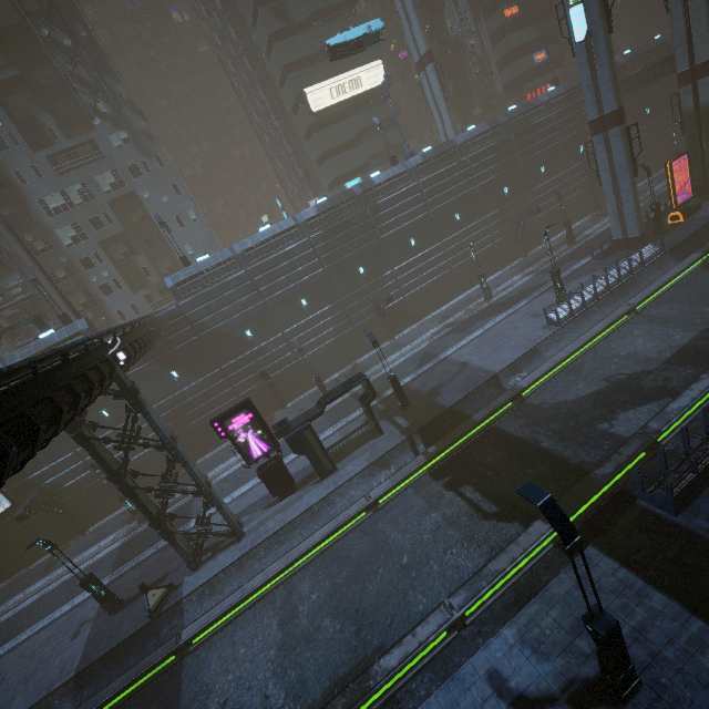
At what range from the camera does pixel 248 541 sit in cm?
1823

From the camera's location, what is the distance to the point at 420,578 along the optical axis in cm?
1359

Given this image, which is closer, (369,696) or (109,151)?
(369,696)

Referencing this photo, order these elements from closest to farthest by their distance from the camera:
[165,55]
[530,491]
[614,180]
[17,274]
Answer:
[530,491], [614,180], [17,274], [165,55]

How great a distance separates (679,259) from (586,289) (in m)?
7.56

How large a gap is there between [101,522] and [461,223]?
41.5m

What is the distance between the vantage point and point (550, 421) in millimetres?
17656

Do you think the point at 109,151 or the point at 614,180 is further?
the point at 109,151

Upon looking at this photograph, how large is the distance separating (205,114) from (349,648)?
73172 millimetres

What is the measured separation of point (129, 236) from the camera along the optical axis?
38906 mm

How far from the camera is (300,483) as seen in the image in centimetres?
2059

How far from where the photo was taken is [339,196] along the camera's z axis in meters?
31.6

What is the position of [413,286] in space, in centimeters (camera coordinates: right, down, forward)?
(583, -670, 3488)

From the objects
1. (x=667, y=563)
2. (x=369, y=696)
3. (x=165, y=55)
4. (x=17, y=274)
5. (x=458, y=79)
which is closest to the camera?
(x=667, y=563)

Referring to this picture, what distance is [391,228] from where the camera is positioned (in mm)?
33031

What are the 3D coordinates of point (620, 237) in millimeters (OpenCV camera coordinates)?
(21067, -9242, 28031)

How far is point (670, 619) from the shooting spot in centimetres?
870

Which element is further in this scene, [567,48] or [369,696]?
[567,48]

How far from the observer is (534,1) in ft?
148

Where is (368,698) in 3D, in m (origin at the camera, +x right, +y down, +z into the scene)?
(0.41, 10.11, 10.42)

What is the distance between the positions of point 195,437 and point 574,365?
28.6 m

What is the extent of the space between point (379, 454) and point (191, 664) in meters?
12.0

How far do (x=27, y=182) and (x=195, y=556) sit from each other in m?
39.0
